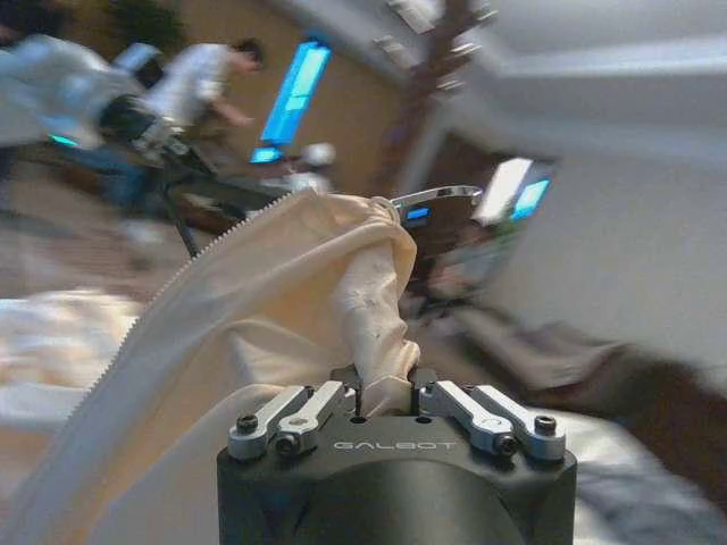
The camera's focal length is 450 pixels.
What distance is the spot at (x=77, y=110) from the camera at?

It's about 48.9 centimetres away.

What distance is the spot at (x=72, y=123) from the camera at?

It's about 49.6 centimetres away.

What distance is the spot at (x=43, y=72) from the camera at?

It's about 49.0 centimetres away.

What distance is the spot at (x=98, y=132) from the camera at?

It's about 49.4 centimetres away.

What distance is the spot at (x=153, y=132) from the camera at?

It's about 46.1 centimetres away.

